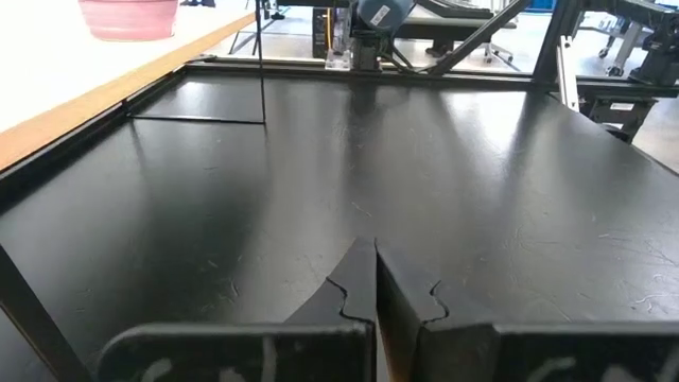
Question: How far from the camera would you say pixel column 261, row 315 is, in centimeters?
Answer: I'd estimate 23.3 cm.

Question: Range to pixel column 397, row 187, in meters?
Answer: Roughly 0.375 m from the viewpoint.

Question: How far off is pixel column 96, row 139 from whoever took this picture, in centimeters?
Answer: That's 44.1 cm.

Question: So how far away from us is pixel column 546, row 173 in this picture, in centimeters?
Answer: The camera is 41.2 cm from pixel column 546, row 173.

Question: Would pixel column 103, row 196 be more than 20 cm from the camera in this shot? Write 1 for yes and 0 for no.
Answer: 1

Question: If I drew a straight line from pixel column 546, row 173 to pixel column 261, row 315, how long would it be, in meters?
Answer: ~0.367 m

